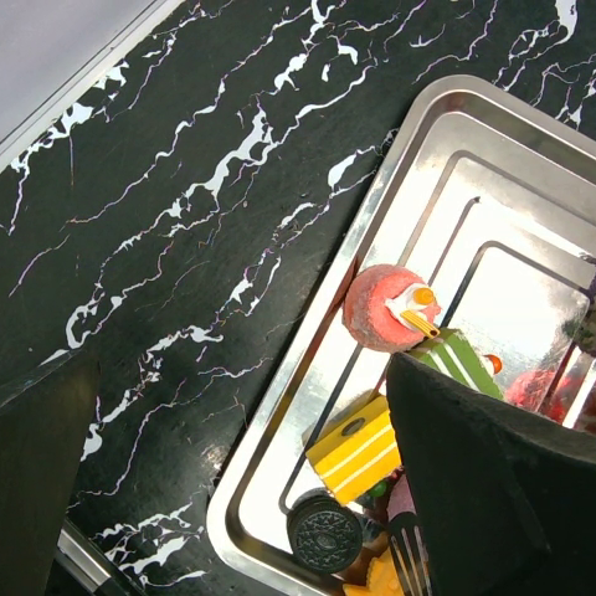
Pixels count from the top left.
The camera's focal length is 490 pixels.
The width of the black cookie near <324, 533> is 1.9 inches.
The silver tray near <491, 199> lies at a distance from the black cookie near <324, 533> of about 9.5 inches.
